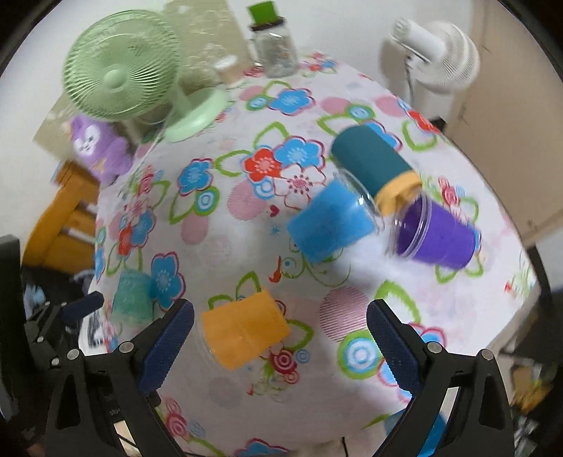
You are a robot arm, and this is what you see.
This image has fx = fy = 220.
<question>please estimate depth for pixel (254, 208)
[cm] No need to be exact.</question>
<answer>28 cm</answer>
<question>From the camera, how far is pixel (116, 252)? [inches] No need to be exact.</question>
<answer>14 in</answer>
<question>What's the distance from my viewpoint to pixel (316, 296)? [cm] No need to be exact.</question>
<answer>23 cm</answer>
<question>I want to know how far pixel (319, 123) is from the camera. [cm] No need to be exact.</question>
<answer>30 cm</answer>
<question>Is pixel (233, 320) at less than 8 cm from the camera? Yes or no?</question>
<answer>No</answer>
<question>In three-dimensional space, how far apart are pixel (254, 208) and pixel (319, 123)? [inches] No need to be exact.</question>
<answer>7 in</answer>
